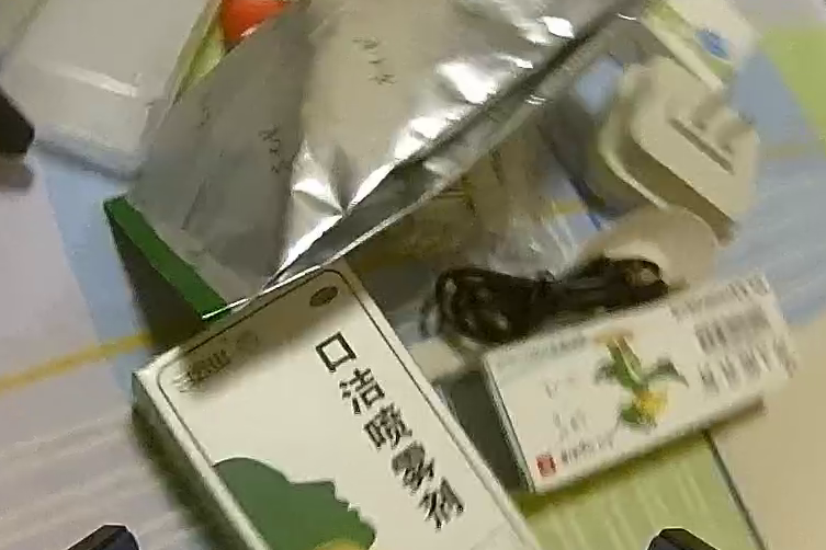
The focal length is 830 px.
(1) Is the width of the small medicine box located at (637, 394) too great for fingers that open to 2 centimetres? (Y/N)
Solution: Y
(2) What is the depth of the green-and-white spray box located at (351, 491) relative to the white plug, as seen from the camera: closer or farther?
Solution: closer
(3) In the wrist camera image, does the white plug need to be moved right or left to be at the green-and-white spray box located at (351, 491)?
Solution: left
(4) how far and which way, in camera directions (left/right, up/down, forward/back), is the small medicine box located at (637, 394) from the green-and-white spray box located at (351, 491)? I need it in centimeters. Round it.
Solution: right: 8 centimetres, up: 2 centimetres, forward: 6 centimetres
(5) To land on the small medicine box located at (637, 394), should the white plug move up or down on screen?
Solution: down
